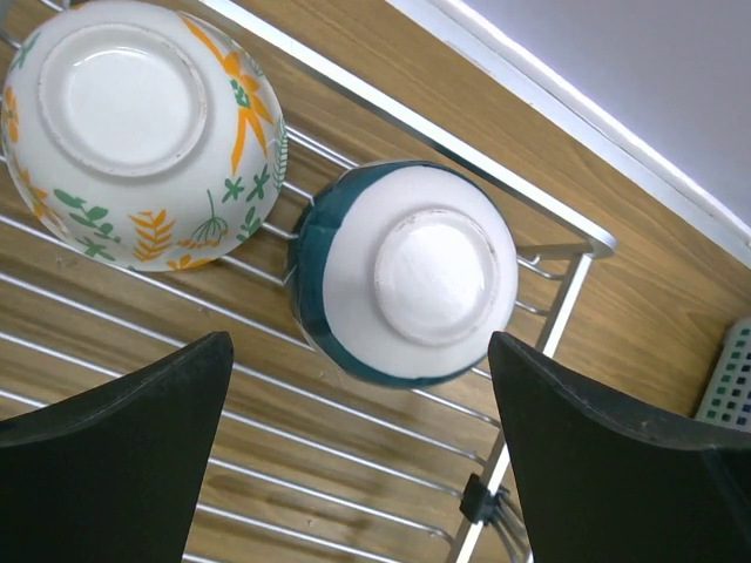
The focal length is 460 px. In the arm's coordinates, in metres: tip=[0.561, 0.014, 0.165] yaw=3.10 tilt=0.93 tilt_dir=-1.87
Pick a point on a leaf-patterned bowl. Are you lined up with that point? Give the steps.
Leaf-patterned bowl: pixel (144, 137)
Spot straight below the gripper: (326, 333)
Offset right in the image: about -0.069 m
Offset up in the image: about 0.073 m
Image right, in the arm's axes = (cos(yaw), sin(yaw)) = (cos(3.10), sin(3.10)) = (-0.999, 0.042)
Image up, in the arm's axes = (-sin(yaw), cos(yaw)) = (-0.042, -0.999)
Move = offset right * image right + offset up * image up = -0.069 * (-0.999, 0.042) + 0.073 * (-0.042, -0.999) = (0.066, -0.076) m
New position = tip + move = (0.561, 0.014) + (0.066, -0.076) = (0.627, -0.062) m
Length of the move = sqrt(0.066^2 + (-0.076)^2) = 0.101 m
Lined up (within 0.02 m)? 0.101 >= 0.02, so no
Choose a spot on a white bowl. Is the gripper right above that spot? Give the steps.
White bowl: pixel (405, 278)
Spot straight below the gripper: (326, 333)
Offset right in the image: about 0.028 m
Offset up in the image: about 0.023 m
Image right, in the arm's axes = (cos(yaw), sin(yaw)) = (cos(3.10), sin(3.10)) = (-0.999, 0.042)
Image up, in the arm's axes = (-sin(yaw), cos(yaw)) = (-0.042, -0.999)
Move = offset right * image right + offset up * image up = 0.028 * (-0.999, 0.042) + 0.023 * (-0.042, -0.999) = (-0.029, -0.022) m
New position = tip + move = (0.561, 0.014) + (-0.029, -0.022) = (0.532, -0.008) m
Length of the move = sqrt((-0.029)^2 + (-0.022)^2) = 0.036 m
Lined up (within 0.02 m)? 0.036 >= 0.02, so no
